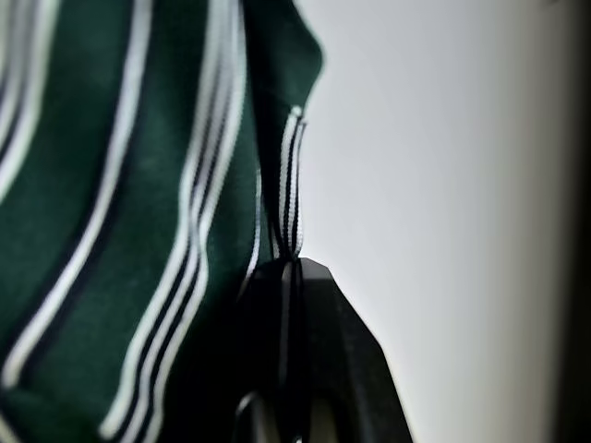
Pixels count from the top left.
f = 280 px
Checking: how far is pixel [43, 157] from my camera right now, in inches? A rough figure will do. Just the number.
3
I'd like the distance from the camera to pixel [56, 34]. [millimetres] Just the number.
65
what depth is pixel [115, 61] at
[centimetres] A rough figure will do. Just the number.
7
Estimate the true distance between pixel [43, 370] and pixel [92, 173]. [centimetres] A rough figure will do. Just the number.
5
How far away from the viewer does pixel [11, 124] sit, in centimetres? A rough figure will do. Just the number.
6
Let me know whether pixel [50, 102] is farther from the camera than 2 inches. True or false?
True
